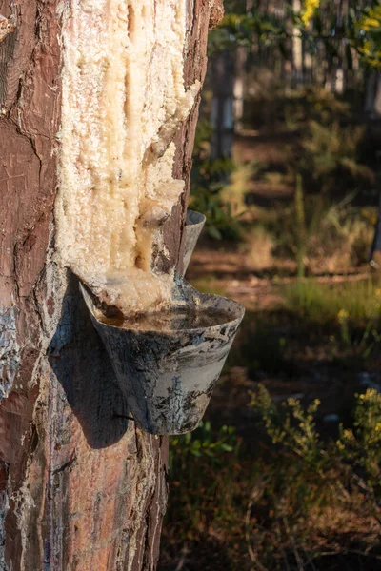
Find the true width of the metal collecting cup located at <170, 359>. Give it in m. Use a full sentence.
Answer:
The real-world width of the metal collecting cup located at <170, 359> is close to 0.148 metres.
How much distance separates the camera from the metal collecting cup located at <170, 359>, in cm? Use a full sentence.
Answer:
The metal collecting cup located at <170, 359> sits 92.6 centimetres from the camera.
